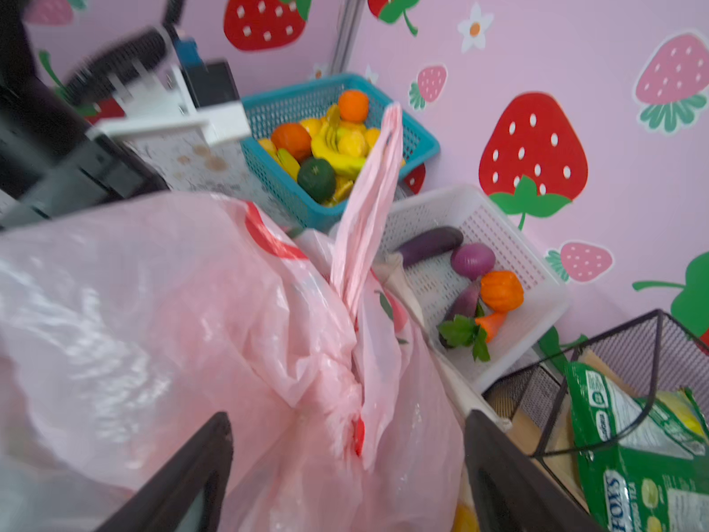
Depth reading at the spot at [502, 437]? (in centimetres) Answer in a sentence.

The camera is separated from the spot at [502, 437] by 8.0 cm.

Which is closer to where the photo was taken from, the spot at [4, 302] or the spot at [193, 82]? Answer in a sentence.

In this photo, of the spot at [4, 302] and the spot at [193, 82], the one closer to the camera is the spot at [4, 302].

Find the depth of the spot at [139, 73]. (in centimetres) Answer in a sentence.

Measured from the camera, the spot at [139, 73] is 17.6 cm away.

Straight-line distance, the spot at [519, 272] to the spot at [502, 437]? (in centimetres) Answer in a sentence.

The estimated distance from the spot at [502, 437] to the spot at [519, 272] is 53.4 cm.

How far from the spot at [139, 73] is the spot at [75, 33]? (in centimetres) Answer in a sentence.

A straight line from the spot at [75, 33] to the spot at [139, 73] would be 44.4 cm long.

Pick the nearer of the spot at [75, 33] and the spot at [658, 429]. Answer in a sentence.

Of the two, the spot at [75, 33] and the spot at [658, 429], the one nearest the camera is the spot at [658, 429].

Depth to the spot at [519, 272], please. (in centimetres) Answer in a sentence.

From where the picture was taken, the spot at [519, 272] is about 54.7 cm away.

